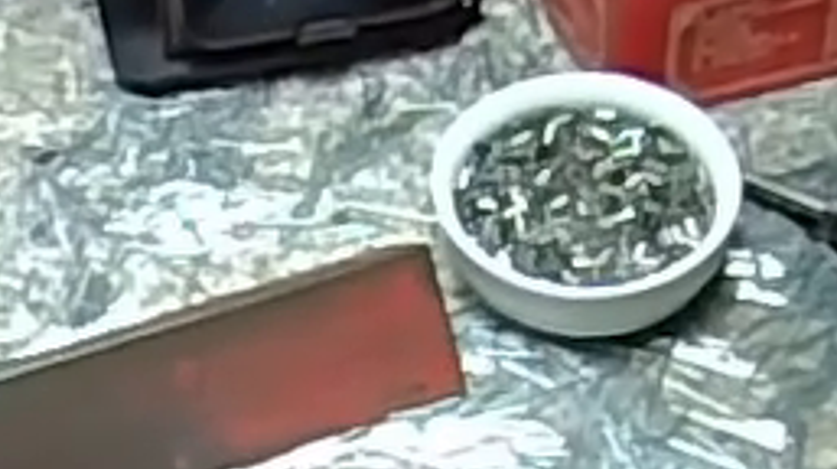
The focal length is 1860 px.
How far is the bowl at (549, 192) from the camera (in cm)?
45.4
